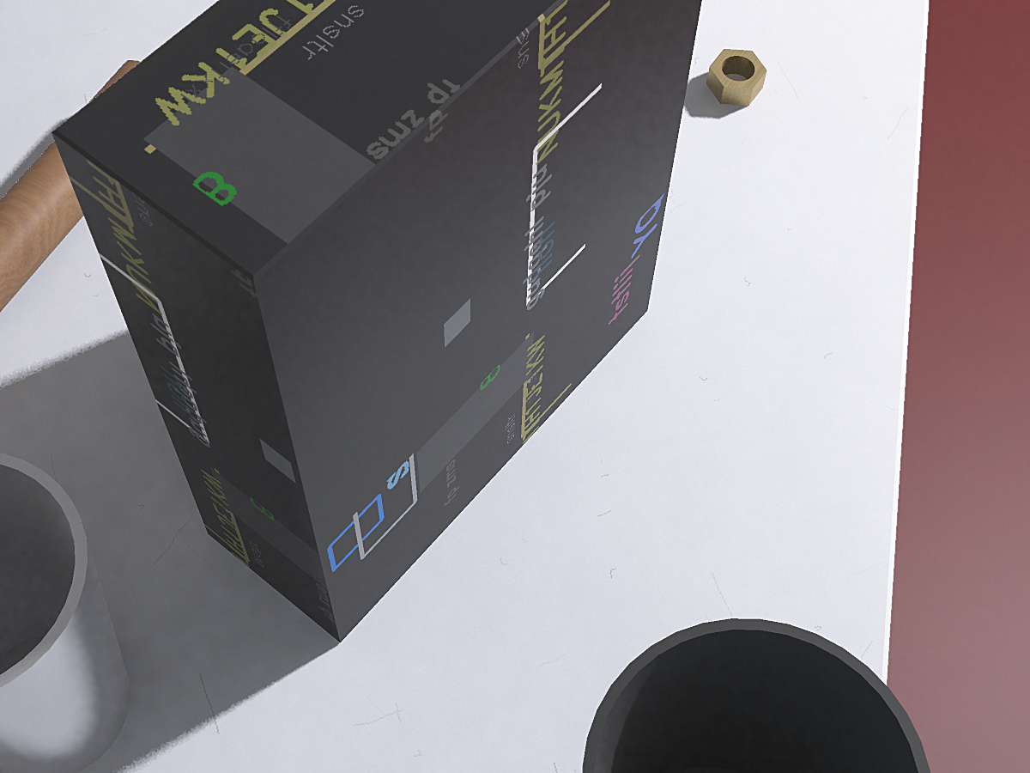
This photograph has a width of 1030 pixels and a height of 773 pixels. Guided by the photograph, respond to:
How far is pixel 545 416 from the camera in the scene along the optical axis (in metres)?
0.499

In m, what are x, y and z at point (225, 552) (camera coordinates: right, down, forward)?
(-0.093, 0.053, 0.478)

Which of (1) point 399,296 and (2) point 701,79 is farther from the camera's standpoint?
(2) point 701,79

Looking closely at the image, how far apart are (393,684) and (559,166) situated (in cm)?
17.4

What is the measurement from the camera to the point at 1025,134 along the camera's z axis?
1.719 meters

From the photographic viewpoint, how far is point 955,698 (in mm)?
1380

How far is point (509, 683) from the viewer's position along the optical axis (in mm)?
458

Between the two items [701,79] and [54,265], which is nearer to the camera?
[54,265]

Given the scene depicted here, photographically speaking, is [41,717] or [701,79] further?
[701,79]

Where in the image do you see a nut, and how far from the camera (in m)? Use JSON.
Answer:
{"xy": [738, 66], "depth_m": 0.579}

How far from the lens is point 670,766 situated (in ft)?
1.430

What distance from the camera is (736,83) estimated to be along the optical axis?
22.32 inches

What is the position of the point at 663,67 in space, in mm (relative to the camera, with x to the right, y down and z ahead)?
(40, -86, 400)

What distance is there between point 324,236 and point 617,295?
7.85 inches

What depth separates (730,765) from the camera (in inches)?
17.30

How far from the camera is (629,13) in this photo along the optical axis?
36.0cm

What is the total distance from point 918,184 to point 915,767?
4.605ft

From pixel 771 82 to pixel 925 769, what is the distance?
30.5cm
